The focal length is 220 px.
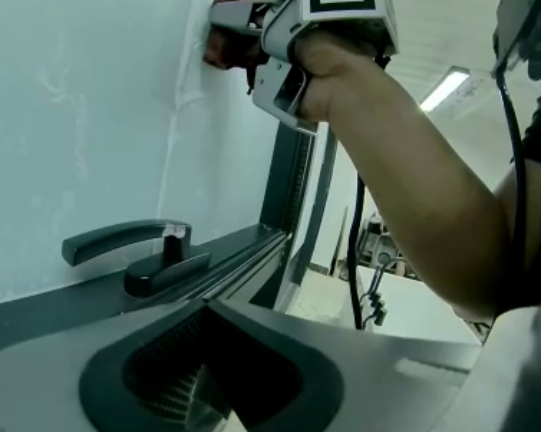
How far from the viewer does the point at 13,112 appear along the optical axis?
0.062 metres

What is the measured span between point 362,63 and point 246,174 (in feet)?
1.022

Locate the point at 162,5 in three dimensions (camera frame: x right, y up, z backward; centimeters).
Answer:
(-9.1, 21.1, -13.9)

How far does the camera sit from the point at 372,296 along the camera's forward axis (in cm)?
136.4

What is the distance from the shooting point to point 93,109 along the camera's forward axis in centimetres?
11.6

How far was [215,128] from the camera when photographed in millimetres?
290

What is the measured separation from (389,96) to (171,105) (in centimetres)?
20.4

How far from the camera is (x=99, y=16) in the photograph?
90 millimetres

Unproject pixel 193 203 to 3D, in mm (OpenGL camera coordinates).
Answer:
(-104, 17, -281)

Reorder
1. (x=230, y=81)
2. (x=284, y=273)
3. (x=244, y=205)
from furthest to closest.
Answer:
1. (x=284, y=273)
2. (x=244, y=205)
3. (x=230, y=81)

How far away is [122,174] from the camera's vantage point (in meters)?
0.161

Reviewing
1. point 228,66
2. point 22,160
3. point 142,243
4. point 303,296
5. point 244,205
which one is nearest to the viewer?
point 22,160

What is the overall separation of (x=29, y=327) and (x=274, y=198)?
554 mm

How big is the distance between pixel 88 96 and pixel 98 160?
0.169 feet

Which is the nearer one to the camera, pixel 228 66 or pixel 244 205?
pixel 228 66

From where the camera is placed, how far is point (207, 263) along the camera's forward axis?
0.826ft

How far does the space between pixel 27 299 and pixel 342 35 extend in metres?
0.332

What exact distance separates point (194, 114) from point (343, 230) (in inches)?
130.72

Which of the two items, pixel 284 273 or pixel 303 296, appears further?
pixel 303 296

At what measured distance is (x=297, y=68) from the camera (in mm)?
179

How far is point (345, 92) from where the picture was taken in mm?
169

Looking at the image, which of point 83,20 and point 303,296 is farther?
point 303,296

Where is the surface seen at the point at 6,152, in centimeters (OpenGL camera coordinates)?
(-15.4, 3.6, -6.4)
